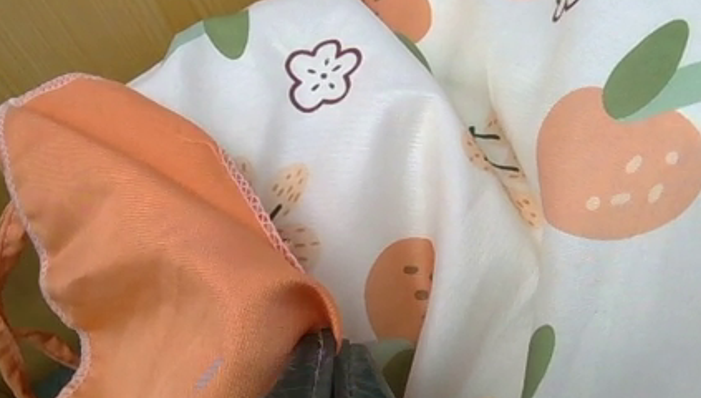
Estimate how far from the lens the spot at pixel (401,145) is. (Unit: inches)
7.0
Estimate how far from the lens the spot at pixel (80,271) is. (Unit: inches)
6.2
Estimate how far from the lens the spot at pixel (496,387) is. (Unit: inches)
5.8
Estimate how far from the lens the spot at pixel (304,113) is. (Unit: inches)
7.5
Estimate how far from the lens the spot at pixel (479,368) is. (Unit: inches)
5.9
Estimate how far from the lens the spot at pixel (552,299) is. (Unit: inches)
5.8
